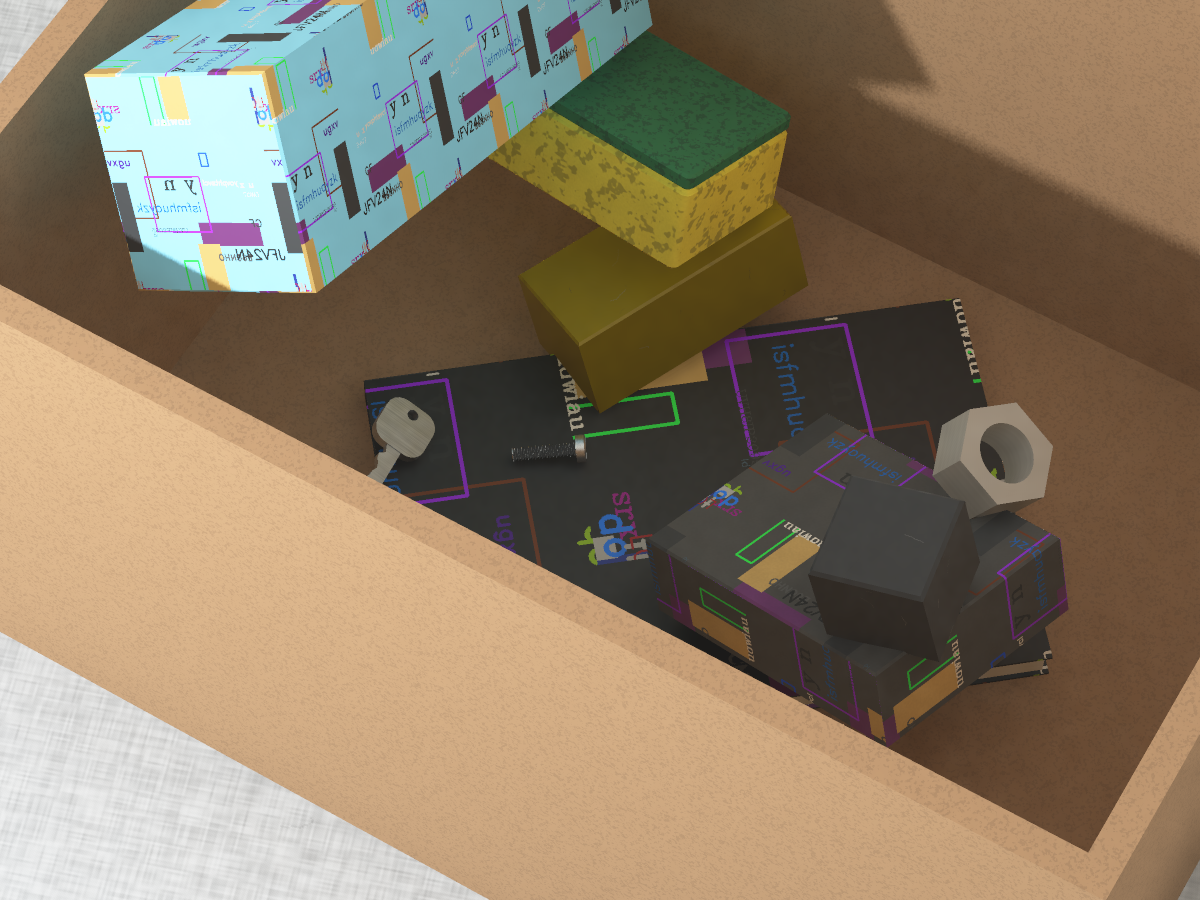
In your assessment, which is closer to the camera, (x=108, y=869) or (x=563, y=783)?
(x=563, y=783)

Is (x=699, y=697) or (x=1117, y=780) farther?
(x=1117, y=780)

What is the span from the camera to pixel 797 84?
4.468 ft

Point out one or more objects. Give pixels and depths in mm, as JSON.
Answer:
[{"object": "box", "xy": [772, 607], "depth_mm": 1250}]

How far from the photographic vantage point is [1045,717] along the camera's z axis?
4.307ft

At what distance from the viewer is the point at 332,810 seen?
1.292m

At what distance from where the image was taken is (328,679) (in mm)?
1207

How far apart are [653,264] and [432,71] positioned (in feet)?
0.540

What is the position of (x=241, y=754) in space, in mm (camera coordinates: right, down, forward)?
(-117, 100, 1296)

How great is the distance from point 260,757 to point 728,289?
0.745 feet

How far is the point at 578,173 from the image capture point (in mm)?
1318

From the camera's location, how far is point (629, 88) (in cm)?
132.0

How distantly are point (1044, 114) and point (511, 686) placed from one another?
295 millimetres

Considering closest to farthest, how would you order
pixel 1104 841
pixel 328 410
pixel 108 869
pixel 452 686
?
pixel 1104 841
pixel 452 686
pixel 108 869
pixel 328 410

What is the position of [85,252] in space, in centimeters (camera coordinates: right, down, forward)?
(-16.4, -6.3, 126.0)

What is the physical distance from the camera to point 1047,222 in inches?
53.03

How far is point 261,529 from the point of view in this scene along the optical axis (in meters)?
1.146

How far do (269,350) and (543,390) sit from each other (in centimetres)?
9.9
